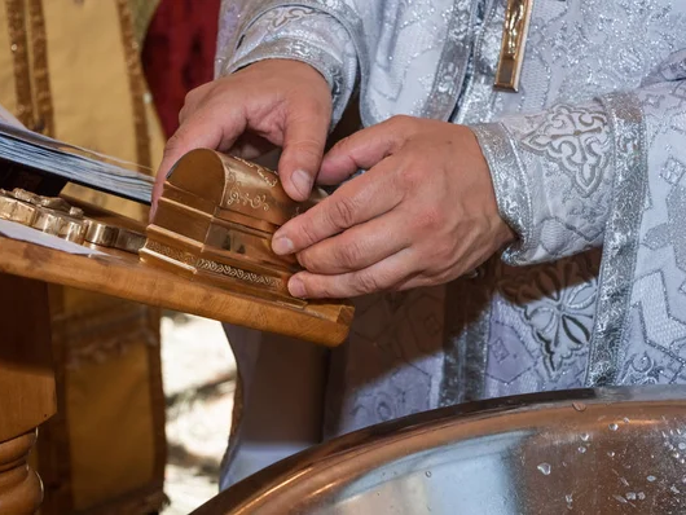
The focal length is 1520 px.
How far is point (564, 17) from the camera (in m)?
1.128
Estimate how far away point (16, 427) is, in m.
0.957
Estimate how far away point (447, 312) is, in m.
1.227
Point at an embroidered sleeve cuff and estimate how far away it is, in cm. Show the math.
Pixel: (552, 179)
Endpoints: (550, 260), (554, 106)
Apparent size = √((554 - 550)² + (260 - 106)²) = 154 px
True size ≈ 10.4 cm
Distance = focal length · true size / apparent size = 1520 · 10.4 / 154 = 102.6 cm
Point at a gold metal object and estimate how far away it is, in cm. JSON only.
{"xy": [34, 214], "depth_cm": 86.9}
